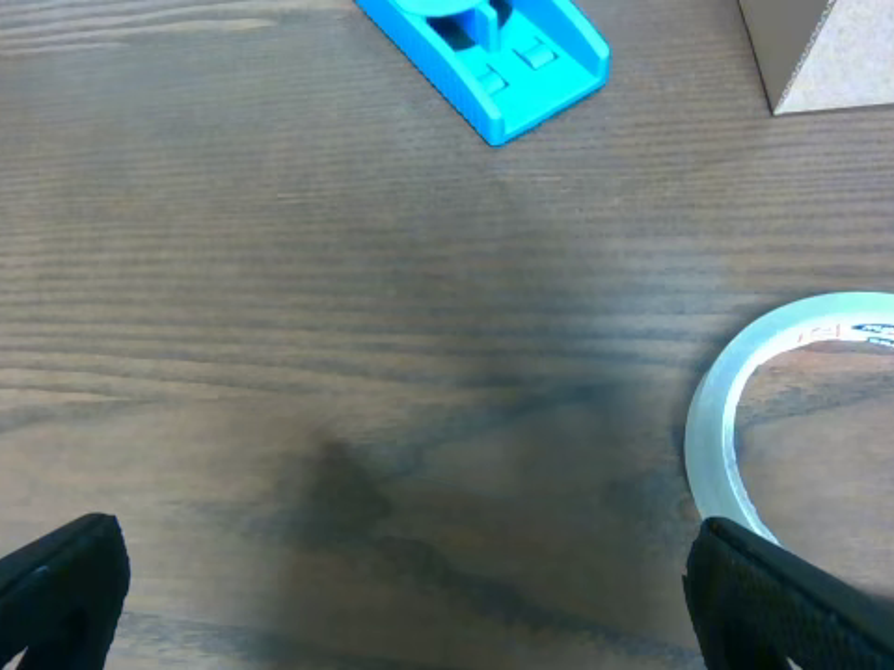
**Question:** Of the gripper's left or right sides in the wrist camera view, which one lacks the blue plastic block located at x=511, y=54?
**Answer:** Left

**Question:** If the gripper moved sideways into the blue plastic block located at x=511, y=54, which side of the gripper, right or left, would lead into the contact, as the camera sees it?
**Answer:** Right

